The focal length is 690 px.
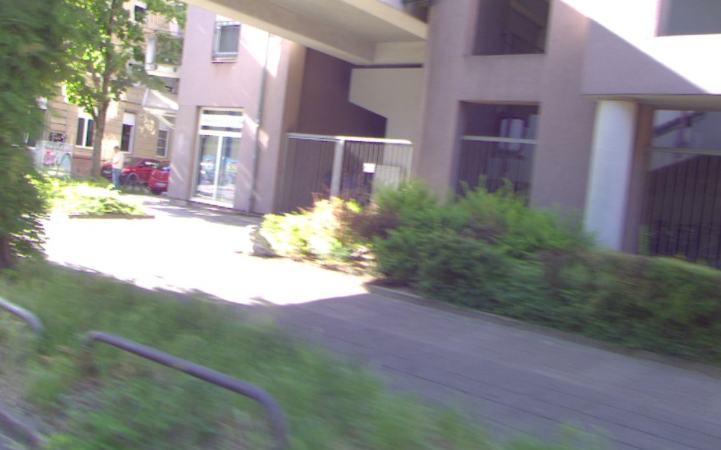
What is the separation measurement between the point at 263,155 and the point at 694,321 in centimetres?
1281

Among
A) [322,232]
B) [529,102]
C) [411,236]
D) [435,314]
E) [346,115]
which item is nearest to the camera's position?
[435,314]

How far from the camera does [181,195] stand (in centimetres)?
1959

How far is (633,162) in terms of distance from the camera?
10468 mm

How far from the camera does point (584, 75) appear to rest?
424 inches

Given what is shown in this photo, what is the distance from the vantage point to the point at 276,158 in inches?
687

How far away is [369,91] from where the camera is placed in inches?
720

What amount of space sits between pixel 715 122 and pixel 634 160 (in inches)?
96.9

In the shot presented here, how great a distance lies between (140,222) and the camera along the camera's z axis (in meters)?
13.2

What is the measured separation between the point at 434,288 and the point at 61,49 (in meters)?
4.65

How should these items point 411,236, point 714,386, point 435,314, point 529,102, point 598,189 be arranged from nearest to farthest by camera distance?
point 714,386
point 435,314
point 411,236
point 598,189
point 529,102

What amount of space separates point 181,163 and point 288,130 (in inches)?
157

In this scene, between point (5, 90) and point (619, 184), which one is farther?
point (619, 184)

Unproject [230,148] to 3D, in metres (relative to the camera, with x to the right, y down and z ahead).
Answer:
(-3.67, -2.09, 19.18)

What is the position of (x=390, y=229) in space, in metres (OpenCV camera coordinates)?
(0.38, 0.06, 8.90)

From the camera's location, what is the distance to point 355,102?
18.5 metres

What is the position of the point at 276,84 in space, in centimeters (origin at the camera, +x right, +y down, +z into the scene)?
(-217, -347, 1746)

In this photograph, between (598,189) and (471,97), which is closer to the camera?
(598,189)

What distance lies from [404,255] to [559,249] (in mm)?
1880

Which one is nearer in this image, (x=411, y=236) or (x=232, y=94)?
(x=411, y=236)

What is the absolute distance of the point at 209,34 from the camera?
19032mm

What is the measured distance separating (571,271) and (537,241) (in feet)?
2.50

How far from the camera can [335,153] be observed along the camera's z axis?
16414 mm
